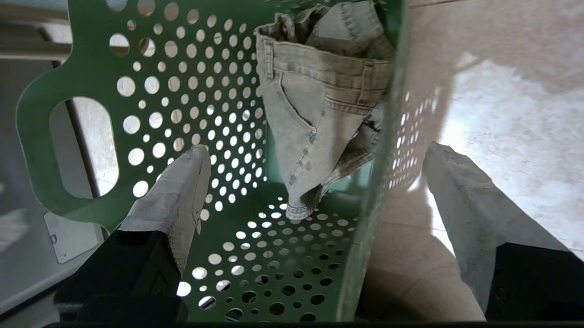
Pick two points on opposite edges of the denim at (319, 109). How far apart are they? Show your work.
Actual span ≈ 17.6 cm
Opposite edges: (267, 120), (383, 98)
Span in pixels = sqrt((383 - 267)^2 + (120 - 98)^2) = 118 px
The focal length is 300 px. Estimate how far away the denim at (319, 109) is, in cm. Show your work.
Depth = focal length * actual span / span in pixels = 300 * 17.6 / 118 = 44.7 cm
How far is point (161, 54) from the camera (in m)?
0.328
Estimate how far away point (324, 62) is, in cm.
35.9
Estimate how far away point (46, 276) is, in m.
0.791
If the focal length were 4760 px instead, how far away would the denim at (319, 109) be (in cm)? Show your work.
Depth = focal length * actual span / span in pixels = 4760 * 17.6 / 118 = 710.0 cm
